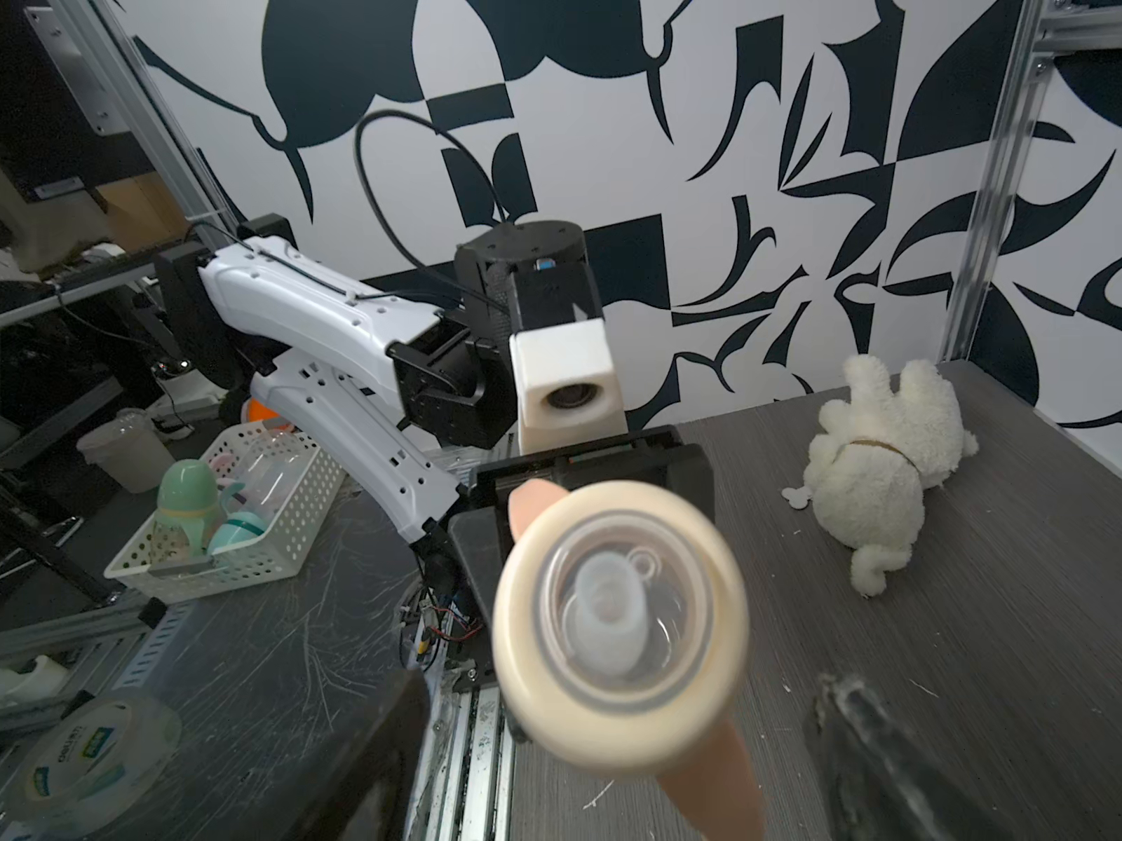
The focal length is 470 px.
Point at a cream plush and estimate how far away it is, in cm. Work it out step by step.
Location: (891, 445)
Endpoints: (832, 534), (934, 367)
Span in the image = sqrt((934 - 832)**2 + (534 - 367)**2) = 196 px
Real span ~ 23.1 cm
Depth = focal length * real span / span in the image = 470 * 23.1 / 196 = 55.4 cm
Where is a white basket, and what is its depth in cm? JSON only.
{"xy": [265, 558], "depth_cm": 61.5}
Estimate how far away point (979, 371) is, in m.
0.73
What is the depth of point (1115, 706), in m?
0.38
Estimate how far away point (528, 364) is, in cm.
14.6
